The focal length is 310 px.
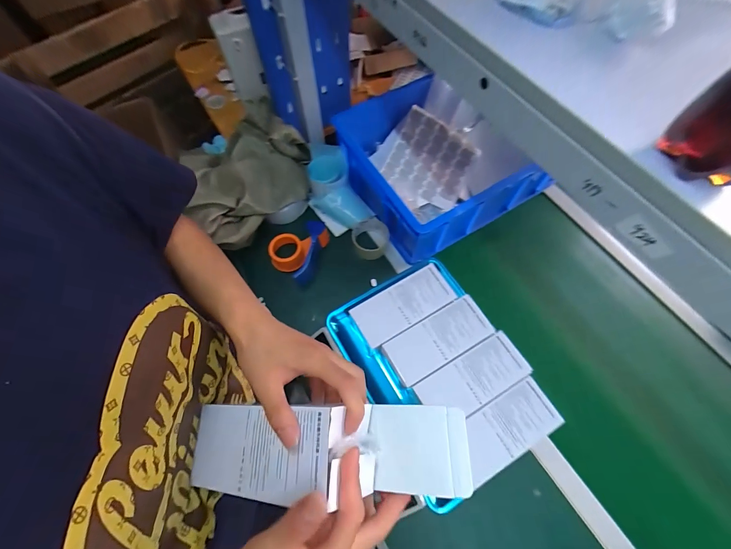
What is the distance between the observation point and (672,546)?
58.7 cm

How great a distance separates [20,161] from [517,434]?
0.549 meters

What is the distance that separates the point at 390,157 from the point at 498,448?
0.661 meters

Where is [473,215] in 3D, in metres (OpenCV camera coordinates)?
(0.232, -0.125, 0.664)

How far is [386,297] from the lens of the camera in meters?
0.495

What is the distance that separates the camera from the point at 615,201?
0.830ft

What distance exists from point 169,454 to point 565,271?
0.893 meters

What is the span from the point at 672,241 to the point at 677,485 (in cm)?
70.0

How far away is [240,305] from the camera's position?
31.5cm

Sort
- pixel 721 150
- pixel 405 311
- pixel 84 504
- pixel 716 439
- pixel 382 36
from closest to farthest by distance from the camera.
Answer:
pixel 84 504 < pixel 721 150 < pixel 405 311 < pixel 716 439 < pixel 382 36

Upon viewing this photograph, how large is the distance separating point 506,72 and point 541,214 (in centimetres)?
62.9

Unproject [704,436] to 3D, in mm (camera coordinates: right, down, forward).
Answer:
(681, 324, 624)

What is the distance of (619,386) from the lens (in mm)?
729

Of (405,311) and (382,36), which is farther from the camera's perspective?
(382,36)

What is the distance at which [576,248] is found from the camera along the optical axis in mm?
788

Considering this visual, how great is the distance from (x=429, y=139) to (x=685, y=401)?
0.803 meters

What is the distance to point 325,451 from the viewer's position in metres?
0.237

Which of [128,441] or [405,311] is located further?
[405,311]

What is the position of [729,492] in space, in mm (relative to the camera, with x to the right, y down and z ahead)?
(674, 402, 575)

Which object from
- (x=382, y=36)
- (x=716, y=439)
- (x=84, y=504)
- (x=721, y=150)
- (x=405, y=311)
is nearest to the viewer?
(x=84, y=504)

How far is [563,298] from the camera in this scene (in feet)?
2.681

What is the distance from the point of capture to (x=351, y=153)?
69.7cm
